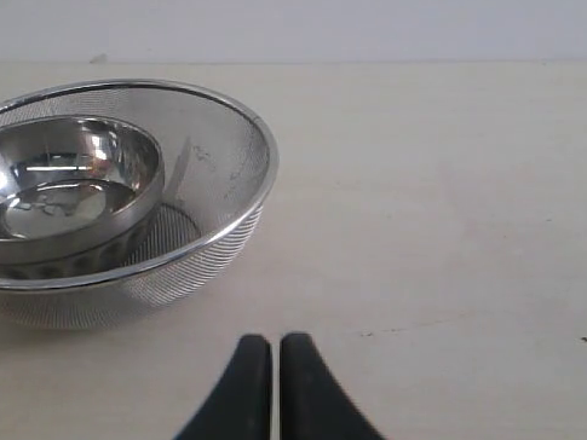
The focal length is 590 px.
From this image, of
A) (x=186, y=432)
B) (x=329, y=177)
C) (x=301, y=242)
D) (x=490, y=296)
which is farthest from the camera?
(x=329, y=177)

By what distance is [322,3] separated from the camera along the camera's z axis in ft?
2.022

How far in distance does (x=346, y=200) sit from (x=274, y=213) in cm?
5.7

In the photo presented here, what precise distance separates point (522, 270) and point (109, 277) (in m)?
0.260

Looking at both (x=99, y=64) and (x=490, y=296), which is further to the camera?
(x=99, y=64)

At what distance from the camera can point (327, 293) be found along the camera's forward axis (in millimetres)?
373

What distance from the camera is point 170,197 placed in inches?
17.34

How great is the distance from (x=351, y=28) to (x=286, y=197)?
0.871ft

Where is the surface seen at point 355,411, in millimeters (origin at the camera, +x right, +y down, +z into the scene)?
(9, 28, 88)

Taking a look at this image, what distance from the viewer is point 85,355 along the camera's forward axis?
334mm

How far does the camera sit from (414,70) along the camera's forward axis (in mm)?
641

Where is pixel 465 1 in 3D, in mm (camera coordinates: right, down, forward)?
(175, -223, 612)

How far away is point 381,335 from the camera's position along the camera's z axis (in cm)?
34.5

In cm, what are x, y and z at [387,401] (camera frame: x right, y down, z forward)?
(4.8, 9.4, 31.0)

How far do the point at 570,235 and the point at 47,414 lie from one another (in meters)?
0.346

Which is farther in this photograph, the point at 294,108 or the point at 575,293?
the point at 294,108

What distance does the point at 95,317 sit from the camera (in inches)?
11.64

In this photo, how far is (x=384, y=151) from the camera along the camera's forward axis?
0.508m

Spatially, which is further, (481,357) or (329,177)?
(329,177)

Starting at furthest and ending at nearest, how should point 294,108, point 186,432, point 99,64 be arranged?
point 99,64 > point 294,108 > point 186,432

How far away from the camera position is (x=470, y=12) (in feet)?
2.033

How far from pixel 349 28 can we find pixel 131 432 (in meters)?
0.477

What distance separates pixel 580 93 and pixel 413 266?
0.325m
